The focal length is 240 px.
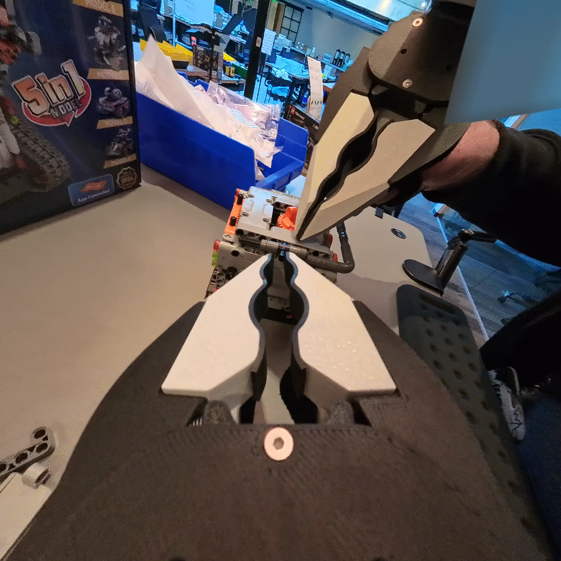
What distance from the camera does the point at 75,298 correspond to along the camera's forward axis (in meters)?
0.203

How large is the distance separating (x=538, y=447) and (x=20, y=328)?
42.5 cm

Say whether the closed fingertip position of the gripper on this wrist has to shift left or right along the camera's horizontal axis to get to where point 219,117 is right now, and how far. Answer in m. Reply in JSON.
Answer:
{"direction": "left", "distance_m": 0.083}

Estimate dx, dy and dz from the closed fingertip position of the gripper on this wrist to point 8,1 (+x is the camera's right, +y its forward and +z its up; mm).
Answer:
(-181, 5, 170)

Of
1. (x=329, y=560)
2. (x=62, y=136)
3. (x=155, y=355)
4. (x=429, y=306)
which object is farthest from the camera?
(x=429, y=306)

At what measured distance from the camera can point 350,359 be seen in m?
0.071

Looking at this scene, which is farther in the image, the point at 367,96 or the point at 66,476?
the point at 367,96

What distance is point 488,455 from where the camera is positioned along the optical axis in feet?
0.643

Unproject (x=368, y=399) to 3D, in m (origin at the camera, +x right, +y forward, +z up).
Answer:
(0.023, 0.062, -0.031)

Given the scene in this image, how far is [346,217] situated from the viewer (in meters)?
0.160

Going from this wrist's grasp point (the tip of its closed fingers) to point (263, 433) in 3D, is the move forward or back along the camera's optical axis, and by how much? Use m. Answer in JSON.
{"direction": "back", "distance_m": 0.101}

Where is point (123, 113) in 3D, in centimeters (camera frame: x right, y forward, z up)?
(-17.5, 26.3, 18.7)

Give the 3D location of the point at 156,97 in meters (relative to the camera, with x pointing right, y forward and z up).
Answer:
(-0.162, 0.308, 0.240)

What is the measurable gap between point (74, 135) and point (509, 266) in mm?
4488

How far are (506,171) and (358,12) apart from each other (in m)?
7.433

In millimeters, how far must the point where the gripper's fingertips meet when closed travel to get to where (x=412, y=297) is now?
255

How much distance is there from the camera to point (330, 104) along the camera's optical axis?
0.534 feet

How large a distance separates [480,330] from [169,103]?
267.6 cm

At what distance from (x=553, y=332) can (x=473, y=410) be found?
113 mm

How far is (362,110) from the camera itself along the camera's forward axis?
0.511 feet

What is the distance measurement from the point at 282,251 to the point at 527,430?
27.5 centimetres

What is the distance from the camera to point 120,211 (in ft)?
0.955

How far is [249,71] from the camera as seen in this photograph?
117.1 centimetres

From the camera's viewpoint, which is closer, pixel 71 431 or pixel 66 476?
pixel 66 476

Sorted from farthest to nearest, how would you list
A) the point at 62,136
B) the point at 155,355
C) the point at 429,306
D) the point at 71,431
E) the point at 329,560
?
the point at 429,306, the point at 62,136, the point at 71,431, the point at 155,355, the point at 329,560

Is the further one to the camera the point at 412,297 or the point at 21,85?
the point at 412,297

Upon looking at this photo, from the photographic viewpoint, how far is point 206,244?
0.297m
